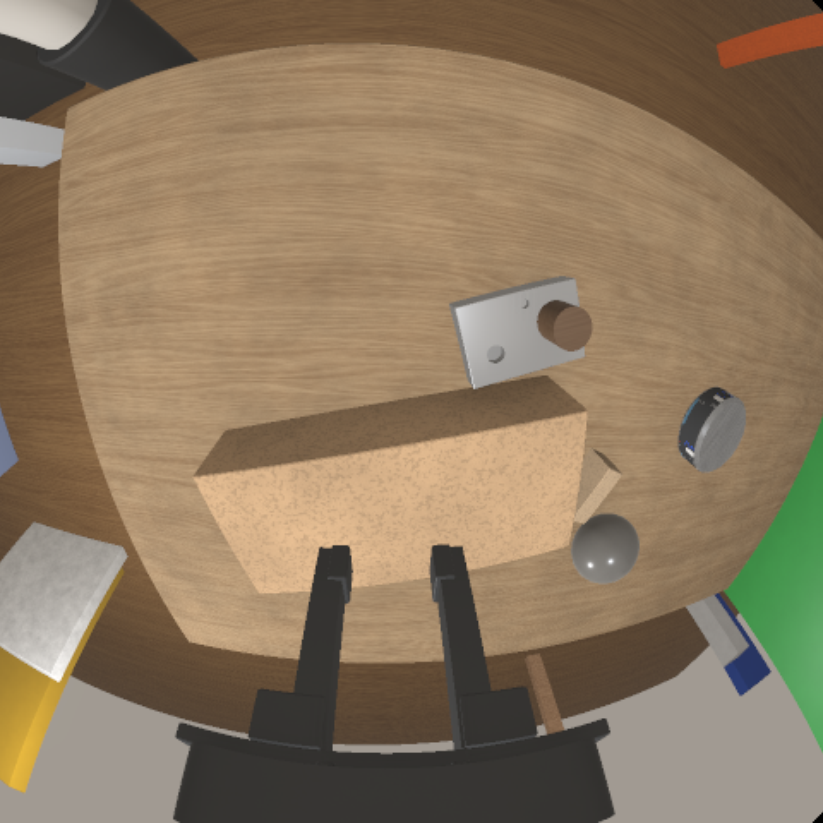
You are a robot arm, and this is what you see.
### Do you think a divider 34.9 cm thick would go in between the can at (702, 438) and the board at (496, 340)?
Nope.

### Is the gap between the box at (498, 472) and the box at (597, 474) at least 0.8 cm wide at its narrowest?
Yep.

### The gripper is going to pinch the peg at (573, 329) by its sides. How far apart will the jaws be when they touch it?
2.8 cm.

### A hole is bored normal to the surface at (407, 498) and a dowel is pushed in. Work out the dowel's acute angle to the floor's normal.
0 degrees.

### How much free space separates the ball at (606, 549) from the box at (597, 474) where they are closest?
1.9 cm.

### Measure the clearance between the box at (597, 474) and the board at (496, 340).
9.6 cm.

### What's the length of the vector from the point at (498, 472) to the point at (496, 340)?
8.4 cm.

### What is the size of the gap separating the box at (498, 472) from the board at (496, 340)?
0.6 cm.

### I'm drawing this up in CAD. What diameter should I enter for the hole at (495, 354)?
1.2 cm.

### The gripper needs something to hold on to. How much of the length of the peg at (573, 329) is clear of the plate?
2.5 cm.

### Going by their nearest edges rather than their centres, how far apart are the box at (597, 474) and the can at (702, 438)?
9.5 cm.

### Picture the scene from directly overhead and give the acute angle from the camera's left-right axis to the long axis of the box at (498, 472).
8 degrees.

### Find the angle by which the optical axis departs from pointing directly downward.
26 degrees.

